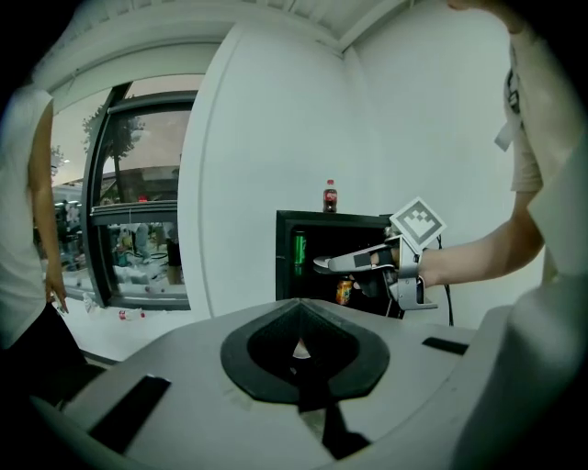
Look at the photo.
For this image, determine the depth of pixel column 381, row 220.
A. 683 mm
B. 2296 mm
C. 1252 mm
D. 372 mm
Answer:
D
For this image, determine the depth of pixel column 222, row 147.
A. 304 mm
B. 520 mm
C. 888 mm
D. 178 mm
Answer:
B
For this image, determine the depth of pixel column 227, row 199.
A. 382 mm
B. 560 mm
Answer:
B
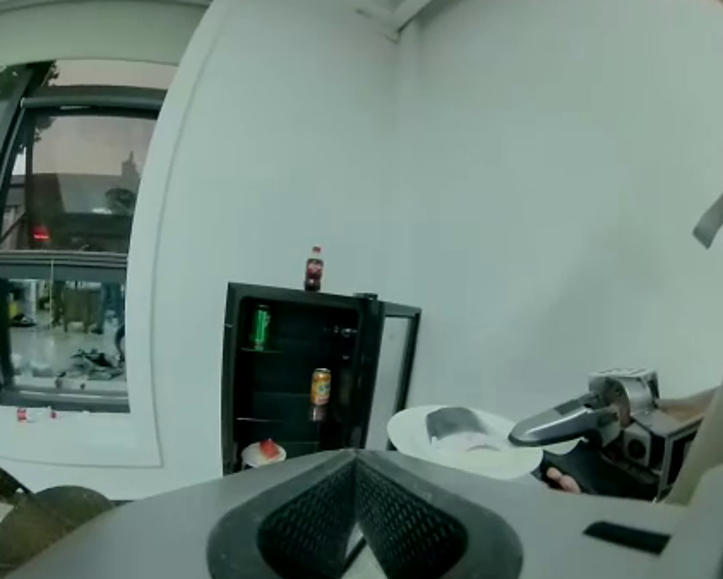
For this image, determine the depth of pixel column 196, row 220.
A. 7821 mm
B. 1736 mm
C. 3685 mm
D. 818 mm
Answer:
D
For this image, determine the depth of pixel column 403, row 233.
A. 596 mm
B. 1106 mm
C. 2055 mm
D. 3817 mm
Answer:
B
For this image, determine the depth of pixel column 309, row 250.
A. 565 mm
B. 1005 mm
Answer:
B
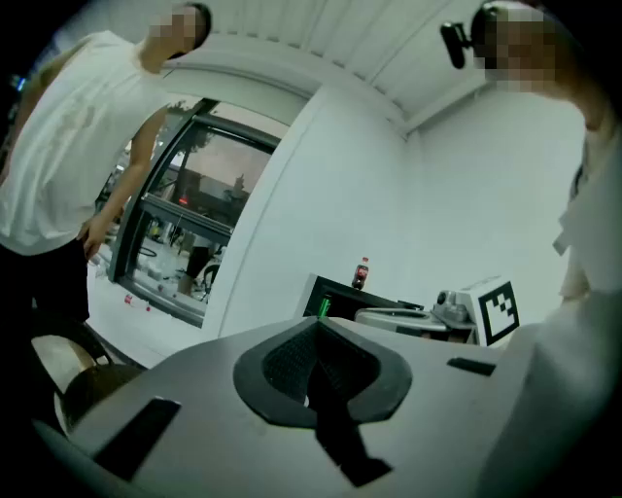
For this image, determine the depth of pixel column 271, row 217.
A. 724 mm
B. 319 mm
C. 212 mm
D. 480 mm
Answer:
A
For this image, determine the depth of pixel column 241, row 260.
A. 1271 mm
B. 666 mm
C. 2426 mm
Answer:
B
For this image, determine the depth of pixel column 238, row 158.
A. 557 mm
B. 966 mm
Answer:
B
